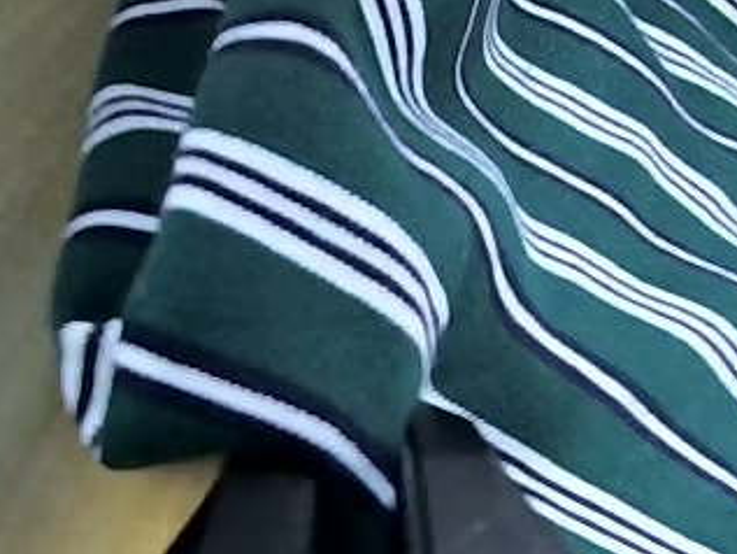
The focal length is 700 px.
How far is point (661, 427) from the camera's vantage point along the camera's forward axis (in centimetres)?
11.9

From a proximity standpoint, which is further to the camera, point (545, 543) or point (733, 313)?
point (733, 313)

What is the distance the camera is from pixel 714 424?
0.124m

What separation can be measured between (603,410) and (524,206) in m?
0.039

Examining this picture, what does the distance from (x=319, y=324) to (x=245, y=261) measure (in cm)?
1.1

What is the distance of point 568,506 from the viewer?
108 mm

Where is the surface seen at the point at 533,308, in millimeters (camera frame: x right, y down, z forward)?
(27, 5, 115)

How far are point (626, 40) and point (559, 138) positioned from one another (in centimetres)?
3.9

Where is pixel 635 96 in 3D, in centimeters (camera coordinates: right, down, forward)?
(5.9, -3.9, 15.7)

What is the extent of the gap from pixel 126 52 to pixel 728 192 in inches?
5.04

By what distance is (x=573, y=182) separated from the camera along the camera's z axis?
0.450ft

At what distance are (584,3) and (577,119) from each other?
0.031 m

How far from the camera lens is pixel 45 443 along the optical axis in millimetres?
91

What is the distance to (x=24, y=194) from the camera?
0.103 m

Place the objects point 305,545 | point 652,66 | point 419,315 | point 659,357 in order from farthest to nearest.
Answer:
point 652,66
point 659,357
point 419,315
point 305,545

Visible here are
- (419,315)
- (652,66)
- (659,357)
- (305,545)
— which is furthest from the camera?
(652,66)

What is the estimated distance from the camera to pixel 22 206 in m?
0.102

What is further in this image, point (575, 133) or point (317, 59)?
point (575, 133)

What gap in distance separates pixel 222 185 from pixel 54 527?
4.8cm

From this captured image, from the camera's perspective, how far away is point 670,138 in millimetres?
158

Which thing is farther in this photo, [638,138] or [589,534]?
[638,138]

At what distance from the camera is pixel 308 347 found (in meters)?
0.075

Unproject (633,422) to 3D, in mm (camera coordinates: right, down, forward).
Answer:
(45, 25, 117)
